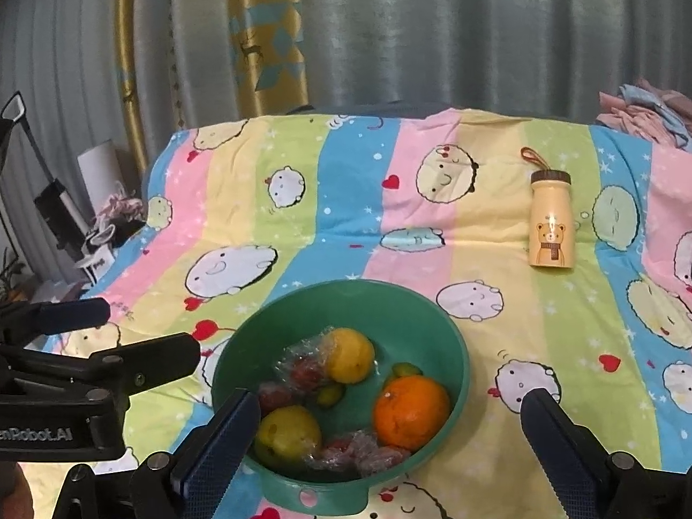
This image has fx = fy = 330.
Q1. In the camera's frame, what displacement brings the yellow fruit located at (x=347, y=351) to where the orange located at (x=410, y=411) is? Give left/right, up/down and forward/back.
a. left 5 centimeters, down 4 centimeters, back 6 centimeters
b. left 5 centimeters, up 4 centimeters, back 6 centimeters
c. right 5 centimeters, down 4 centimeters, back 6 centimeters
d. right 5 centimeters, up 4 centimeters, back 6 centimeters
A1. c

Q2. Considering the gripper fingers open to 3 centimeters, is the yellow fruit located at (x=347, y=351) too wide to fit between them?
a. Yes
b. No
A2. a

